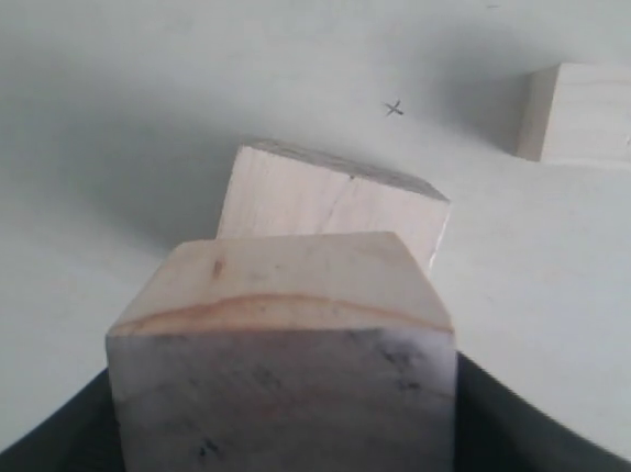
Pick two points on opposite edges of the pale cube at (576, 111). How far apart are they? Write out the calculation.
Real span ~ 3.8 cm
Edge pixels: (573, 164), (579, 64)
Span in the image = sqrt((579 - 573)**2 + (164 - 64)**2) = 100 px
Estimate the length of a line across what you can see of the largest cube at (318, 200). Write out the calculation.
Real span ~ 8.0 cm
Edge pixels: (227, 186), (446, 222)
Span in the image = sqrt((446 - 227)**2 + (222 - 186)**2) = 222 px
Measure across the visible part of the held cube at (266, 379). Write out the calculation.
Real span ~ 5.7 cm
Edge pixels: (110, 379), (455, 379)
Span in the image = 455 - 110 = 345 px
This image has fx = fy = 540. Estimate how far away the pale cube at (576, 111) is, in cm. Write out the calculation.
Depth = focal length * real span / span in the image = 540 * 3.8 / 100 = 20.5 cm
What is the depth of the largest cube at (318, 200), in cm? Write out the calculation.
Depth = focal length * real span / span in the image = 540 * 8.0 / 222 = 19.5 cm
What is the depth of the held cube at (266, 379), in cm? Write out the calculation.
Depth = focal length * real span / span in the image = 540 * 5.7 / 345 = 8.9 cm
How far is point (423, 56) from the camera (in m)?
0.255
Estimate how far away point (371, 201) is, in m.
0.195
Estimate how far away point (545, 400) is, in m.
0.277
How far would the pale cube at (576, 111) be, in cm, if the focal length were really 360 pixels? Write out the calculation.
Depth = focal length * real span / span in the image = 360 * 3.8 / 100 = 13.7 cm
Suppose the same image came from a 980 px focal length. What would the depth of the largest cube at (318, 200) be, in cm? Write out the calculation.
Depth = focal length * real span / span in the image = 980 * 8.0 / 222 = 35.3 cm
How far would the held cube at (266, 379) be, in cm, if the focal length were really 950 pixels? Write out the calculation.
Depth = focal length * real span / span in the image = 950 * 5.7 / 345 = 15.7 cm
